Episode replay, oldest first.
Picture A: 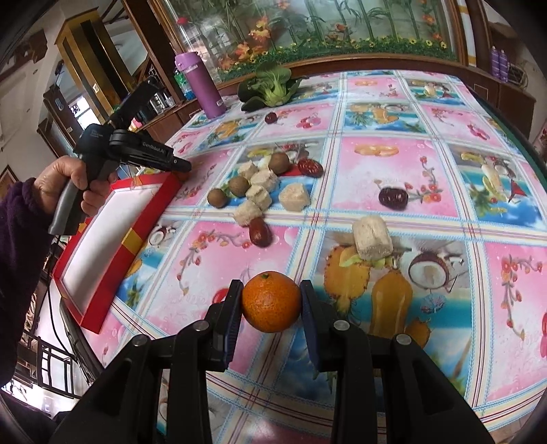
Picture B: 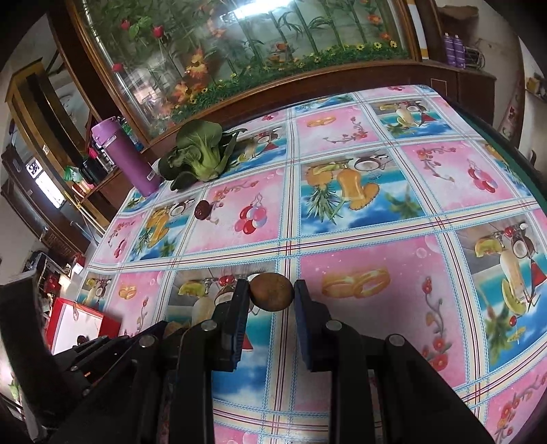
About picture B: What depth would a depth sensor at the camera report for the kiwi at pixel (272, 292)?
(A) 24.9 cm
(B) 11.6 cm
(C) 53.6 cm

B

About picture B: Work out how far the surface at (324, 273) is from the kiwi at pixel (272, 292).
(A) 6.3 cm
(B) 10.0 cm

A

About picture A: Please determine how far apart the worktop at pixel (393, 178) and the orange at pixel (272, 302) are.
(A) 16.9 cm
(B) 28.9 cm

A

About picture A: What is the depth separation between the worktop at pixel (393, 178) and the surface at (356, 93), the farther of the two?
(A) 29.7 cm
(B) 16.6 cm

B

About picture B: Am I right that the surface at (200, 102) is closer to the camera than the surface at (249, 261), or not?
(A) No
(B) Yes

A

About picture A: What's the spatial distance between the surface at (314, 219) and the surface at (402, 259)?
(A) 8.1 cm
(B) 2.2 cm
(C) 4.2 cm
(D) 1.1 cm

A

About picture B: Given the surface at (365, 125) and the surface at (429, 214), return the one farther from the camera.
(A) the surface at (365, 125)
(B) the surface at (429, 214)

A

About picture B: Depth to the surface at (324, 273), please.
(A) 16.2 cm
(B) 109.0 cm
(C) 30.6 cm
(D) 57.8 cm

A

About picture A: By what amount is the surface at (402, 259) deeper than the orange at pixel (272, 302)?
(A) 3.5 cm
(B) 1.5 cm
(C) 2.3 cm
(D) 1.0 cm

A

